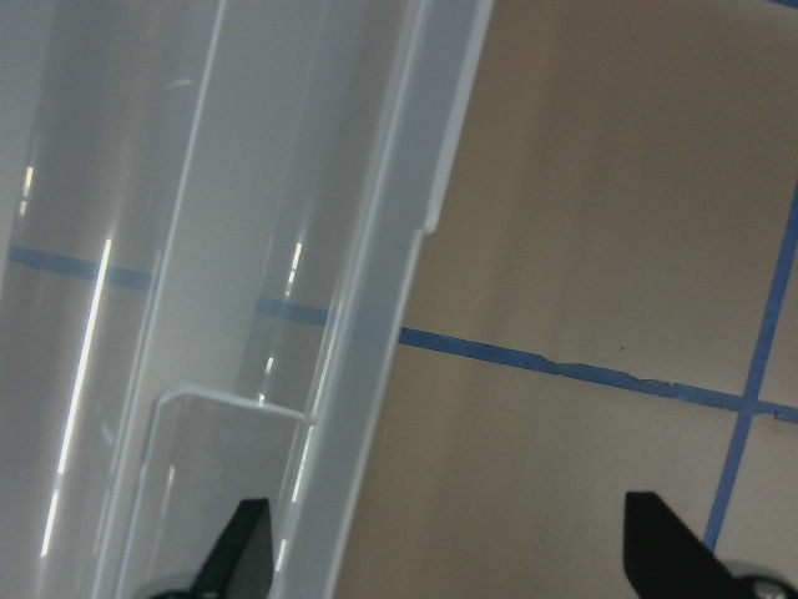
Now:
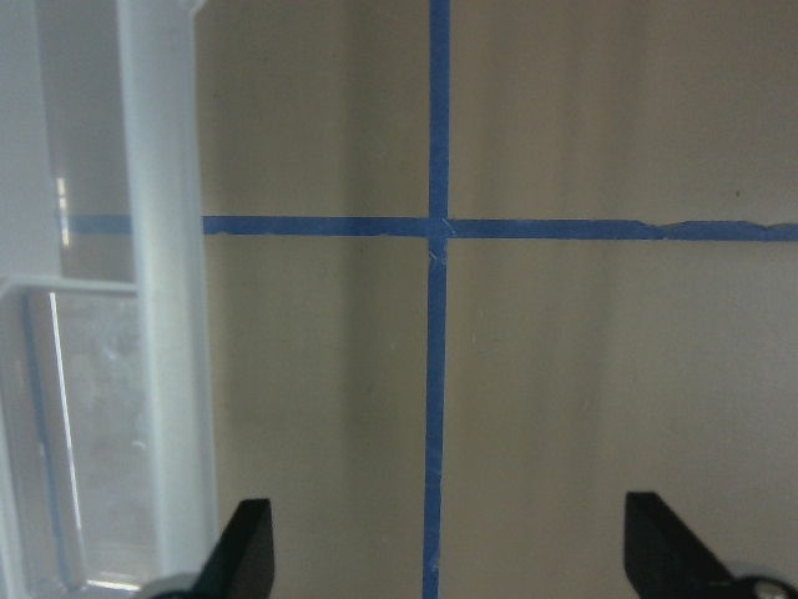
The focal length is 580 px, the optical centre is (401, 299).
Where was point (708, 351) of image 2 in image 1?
[581, 477]
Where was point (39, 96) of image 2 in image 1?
[24, 132]
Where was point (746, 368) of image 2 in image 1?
[609, 497]
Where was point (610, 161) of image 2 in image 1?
[526, 302]
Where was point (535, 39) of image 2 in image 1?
[484, 192]
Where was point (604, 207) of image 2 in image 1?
[515, 339]
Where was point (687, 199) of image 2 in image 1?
[582, 345]
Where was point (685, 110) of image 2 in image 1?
[590, 274]
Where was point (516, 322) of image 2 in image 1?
[426, 424]
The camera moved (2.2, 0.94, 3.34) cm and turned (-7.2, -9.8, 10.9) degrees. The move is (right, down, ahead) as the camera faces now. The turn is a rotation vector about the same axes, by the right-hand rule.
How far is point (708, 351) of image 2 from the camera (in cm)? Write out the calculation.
Match in image 1: (581, 477)
Lens distortion: small
Corrected for the turn = (581, 477) rotated by (7.2, 9.8, -10.9) degrees = (716, 362)
Disparity in y = 362 - 351 = 11 px
Pixels from centre = 362 - 299 = 63 px
Depth = (focal length · move down - pixels from centre · move ahead) / disparity = (580 · 0.94 - 63 · 3.34) / 11 = (545.2 - 210.42) / 11 = 334.78 / 11 = 30.4 cm
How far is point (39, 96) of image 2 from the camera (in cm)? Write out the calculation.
Match in image 1: (24, 132)
Lens distortion: small
Corrected for the turn = (24, 132) rotated by (7.2, 9.8, -10.9) degrees = (113, 132)
Disparity in x = 113 - 39 = 74 px
Pixels from centre = 113 - 401 = -288 px
Depth = (focal length · move right - pixels from centre · move ahead) / disparity = (580 · 2.2 - (-288) · 3.34) / 74 = (1276 - (-961.92)) / 74 = 2237.92 / 74 = 30.2 cm
